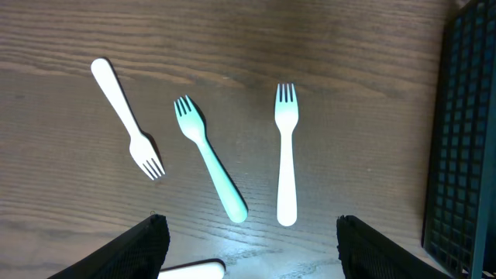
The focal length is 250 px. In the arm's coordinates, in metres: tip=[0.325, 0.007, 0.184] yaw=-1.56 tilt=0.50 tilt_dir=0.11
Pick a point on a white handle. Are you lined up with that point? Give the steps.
White handle: pixel (102, 70)
Spot straight below the gripper: (258, 176)
Error right in the picture ~ -0.187 m
Error up in the picture ~ 0.123 m
Picture right, in the arm's axes = (cos(yaw), sin(yaw)) = (cos(-1.56), sin(-1.56)) = (0.011, -1.000)
Picture up, in the arm's axes = (-sin(yaw), cos(yaw)) = (1.000, 0.011)
Move = error right * picture right + error up * picture up = -0.187 * (0.011, -1.000) + 0.123 * (1.000, 0.011) = (0.121, 0.188) m
Goal = tip + move = (0.325, 0.007) + (0.121, 0.188) = (0.446, 0.195) m
Distance to move = sqrt(0.121**2 + 0.188**2) = 0.224 m
Lined up (within 0.02 m)? 0.224 >= 0.02, so no
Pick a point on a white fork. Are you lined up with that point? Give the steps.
White fork: pixel (287, 104)
Spot straight below the gripper: (258, 176)
Error right in the picture ~ 0.031 m
Error up in the picture ~ 0.081 m
Picture right, in the arm's axes = (cos(yaw), sin(yaw)) = (cos(-1.56), sin(-1.56)) = (0.011, -1.000)
Picture up, in the arm's axes = (-sin(yaw), cos(yaw)) = (1.000, 0.011)
Move = error right * picture right + error up * picture up = 0.031 * (0.011, -1.000) + 0.081 * (1.000, 0.011) = (0.081, -0.030) m
Goal = tip + move = (0.325, 0.007) + (0.081, -0.030) = (0.406, -0.023) m
Distance to move = sqrt(0.081**2 + (-0.030)**2) = 0.086 m
Lined up (within 0.02 m)? 0.086 >= 0.02, so no
